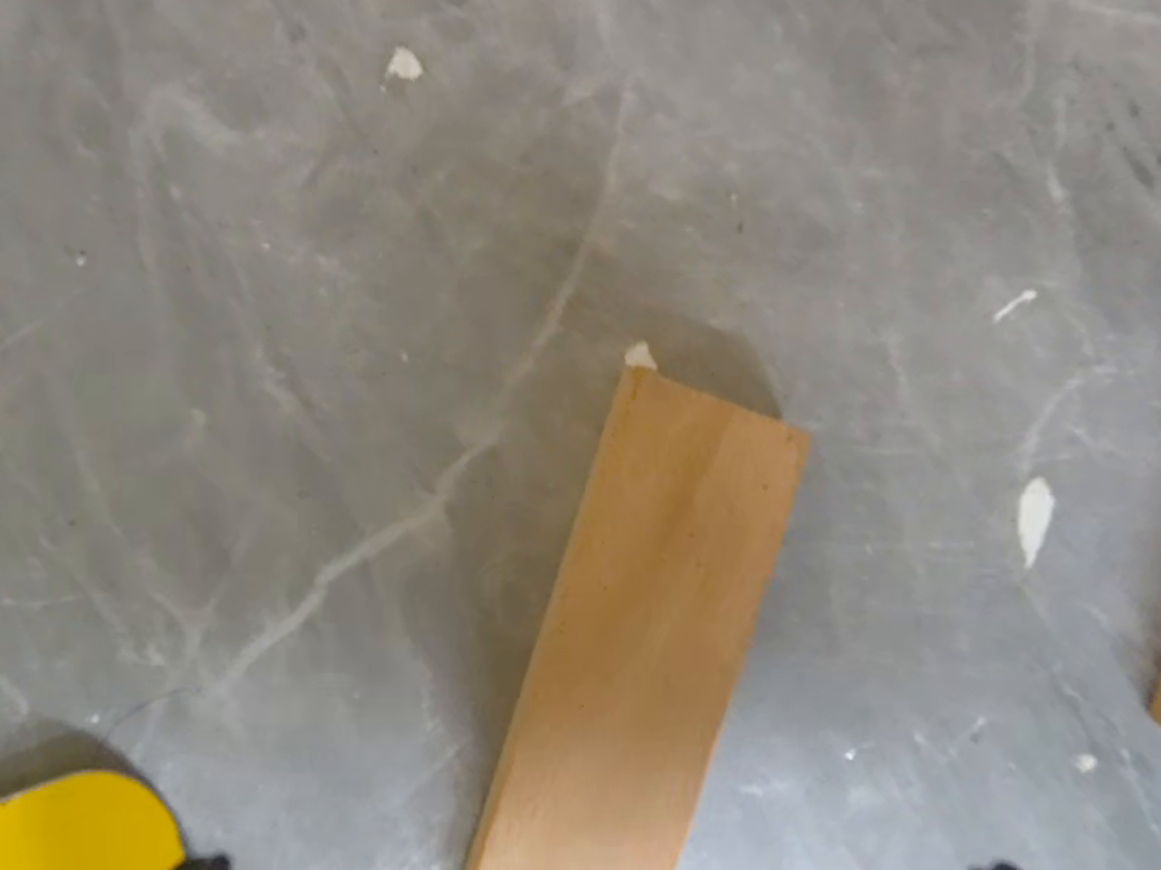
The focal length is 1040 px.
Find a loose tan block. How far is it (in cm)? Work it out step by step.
Pixel: (627, 690)
Edges: (531, 655), (725, 716)
Size in the image = √((725 - 531)² + (716 - 655)²) = 203 px
Physical size ≈ 2.6 cm
Distance from the camera = focal length × physical size / size in the image = 1040 × 2.6 / 203 = 13.3 cm
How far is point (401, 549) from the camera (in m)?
0.14
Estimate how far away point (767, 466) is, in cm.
13.2
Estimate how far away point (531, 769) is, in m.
0.13
